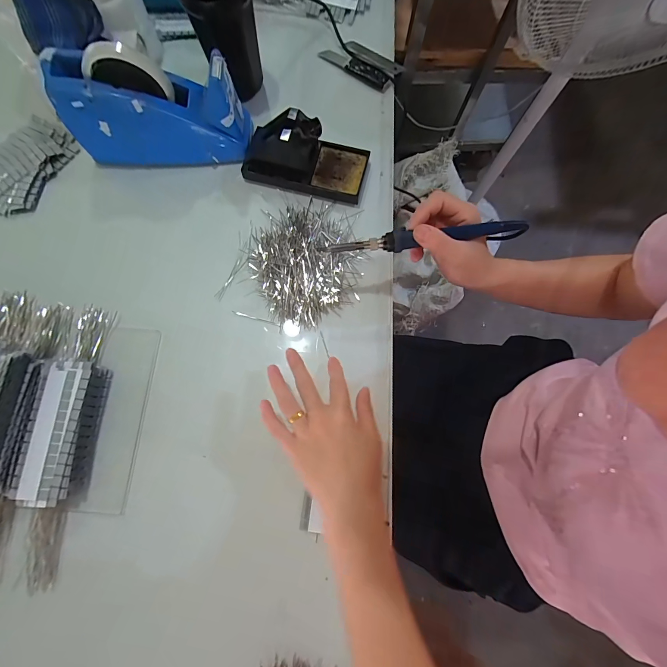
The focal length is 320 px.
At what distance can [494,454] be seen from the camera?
0.398 m

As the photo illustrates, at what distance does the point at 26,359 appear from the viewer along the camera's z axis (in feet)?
1.120

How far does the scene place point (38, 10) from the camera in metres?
0.367

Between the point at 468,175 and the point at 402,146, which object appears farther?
the point at 468,175

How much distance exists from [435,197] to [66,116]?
0.434m

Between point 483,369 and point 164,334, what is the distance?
511mm

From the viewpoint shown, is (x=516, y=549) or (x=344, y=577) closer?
(x=344, y=577)

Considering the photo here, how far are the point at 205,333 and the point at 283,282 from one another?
0.375 feet

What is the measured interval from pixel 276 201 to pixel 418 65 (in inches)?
35.67

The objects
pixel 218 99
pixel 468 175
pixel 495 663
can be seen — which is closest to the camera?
pixel 218 99

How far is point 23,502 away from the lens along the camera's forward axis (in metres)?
0.314

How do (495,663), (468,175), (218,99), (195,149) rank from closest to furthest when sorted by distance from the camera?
(218,99)
(195,149)
(495,663)
(468,175)

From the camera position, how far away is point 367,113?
47.6 centimetres

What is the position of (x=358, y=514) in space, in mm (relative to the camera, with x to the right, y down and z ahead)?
(20, 145, 258)

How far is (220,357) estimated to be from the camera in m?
0.393

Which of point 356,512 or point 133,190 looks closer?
point 356,512

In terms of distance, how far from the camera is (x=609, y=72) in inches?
24.58

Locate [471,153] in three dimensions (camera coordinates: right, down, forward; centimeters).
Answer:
(58.8, -76.8, 137.4)

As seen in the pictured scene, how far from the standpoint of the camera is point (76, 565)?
334mm

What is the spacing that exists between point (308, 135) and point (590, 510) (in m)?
0.449

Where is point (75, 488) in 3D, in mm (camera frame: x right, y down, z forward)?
(-273, 164, 340)

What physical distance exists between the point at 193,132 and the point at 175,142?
0.029 meters

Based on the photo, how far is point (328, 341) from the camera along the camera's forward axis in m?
0.393
